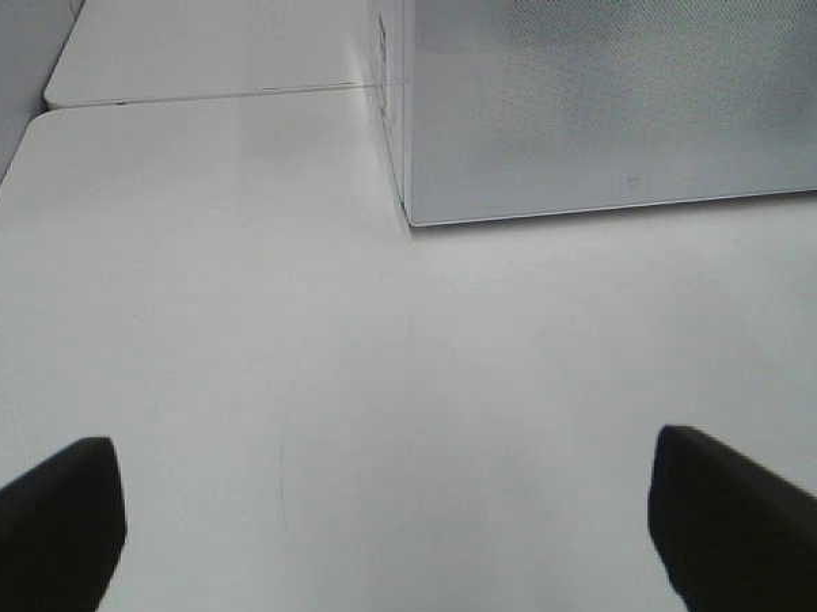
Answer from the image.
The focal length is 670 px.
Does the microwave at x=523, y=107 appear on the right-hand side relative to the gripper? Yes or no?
Yes.
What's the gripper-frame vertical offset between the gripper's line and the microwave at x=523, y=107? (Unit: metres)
A correction of 0.029 m up.
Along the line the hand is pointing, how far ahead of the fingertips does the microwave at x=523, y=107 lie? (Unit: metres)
Roughly 0.385 m ahead of the tips.
